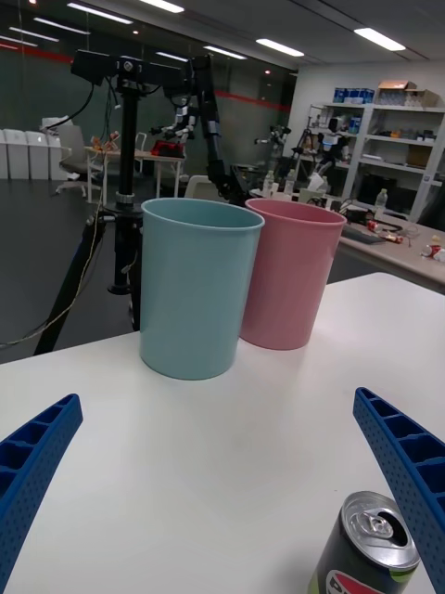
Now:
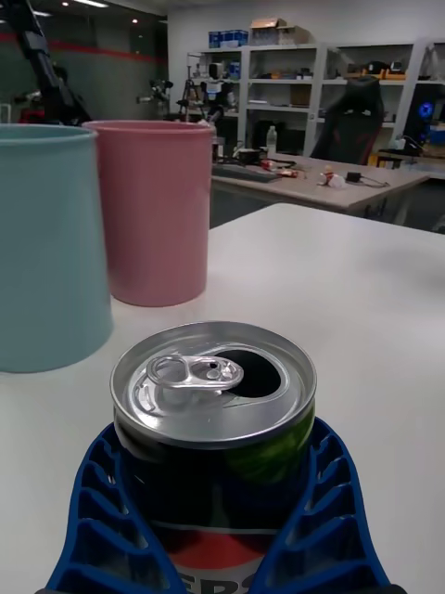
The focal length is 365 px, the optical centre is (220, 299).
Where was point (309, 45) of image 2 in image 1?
[436, 108]
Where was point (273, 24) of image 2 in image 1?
[403, 86]
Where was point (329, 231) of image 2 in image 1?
[427, 311]
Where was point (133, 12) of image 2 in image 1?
[268, 65]
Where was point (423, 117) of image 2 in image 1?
out of view
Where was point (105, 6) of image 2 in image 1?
[244, 58]
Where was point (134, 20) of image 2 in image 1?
[267, 71]
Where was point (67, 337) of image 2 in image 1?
[207, 360]
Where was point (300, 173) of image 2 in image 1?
[405, 239]
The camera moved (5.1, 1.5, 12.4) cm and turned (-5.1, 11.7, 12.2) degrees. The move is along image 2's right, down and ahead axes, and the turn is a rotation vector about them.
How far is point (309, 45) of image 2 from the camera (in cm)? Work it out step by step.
Match in image 1: (436, 108)
Lens distortion: small
With the camera's turn undone = (436, 108) rotated by (5.1, -11.7, -12.2) degrees = (309, 50)
Parallax in y = 50 − 45 = 5 px, too small to triangulate
Depth ≈ 601.6 cm
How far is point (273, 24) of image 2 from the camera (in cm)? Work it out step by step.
Match in image 1: (403, 86)
Lens distortion: small
With the camera's turn undone = (403, 86) rotated by (5.1, -11.7, -12.2) degrees = (275, 30)
Parallax in y = 30 − 24 = 6 px, too small to triangulate
Depth ≈ 614.7 cm
